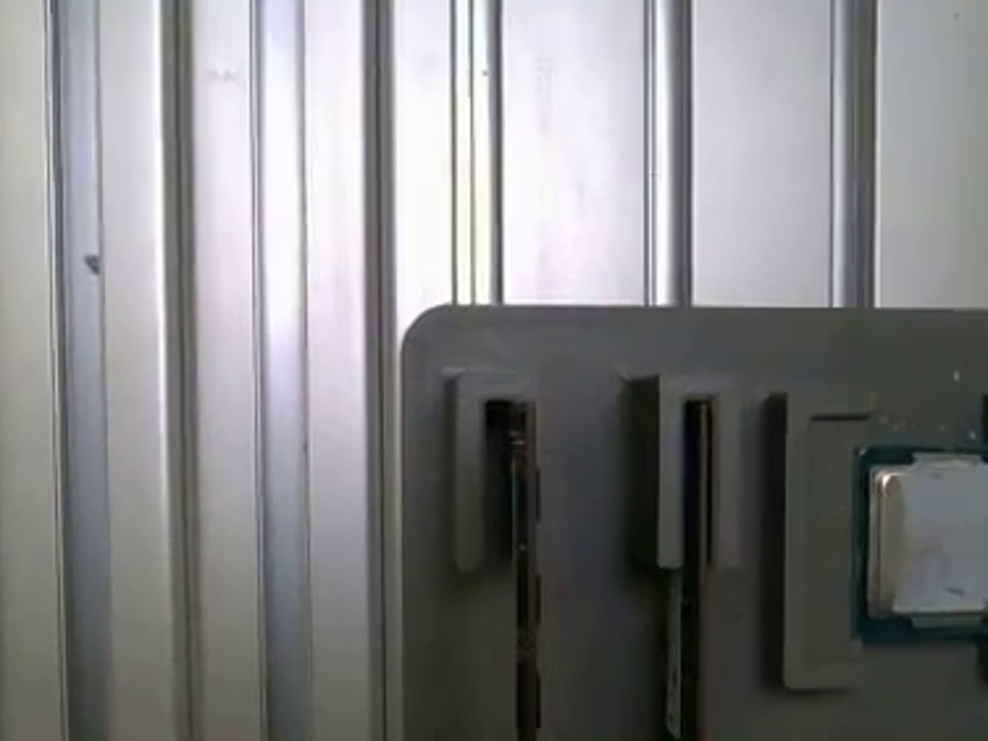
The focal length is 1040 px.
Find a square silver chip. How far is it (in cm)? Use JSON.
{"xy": [949, 513], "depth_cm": 19.7}
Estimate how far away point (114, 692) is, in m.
0.21
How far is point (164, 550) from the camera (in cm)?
20.6
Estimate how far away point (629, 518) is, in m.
0.20
